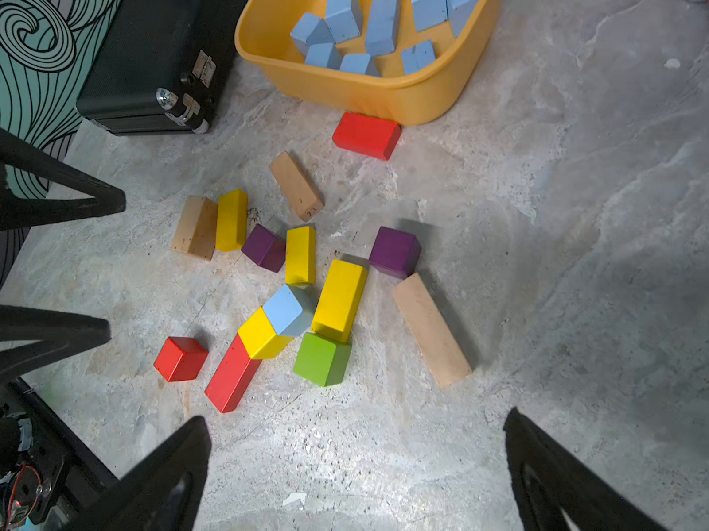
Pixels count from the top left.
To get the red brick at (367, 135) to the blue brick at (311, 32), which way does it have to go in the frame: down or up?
up

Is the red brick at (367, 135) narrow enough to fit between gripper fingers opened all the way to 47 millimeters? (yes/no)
yes

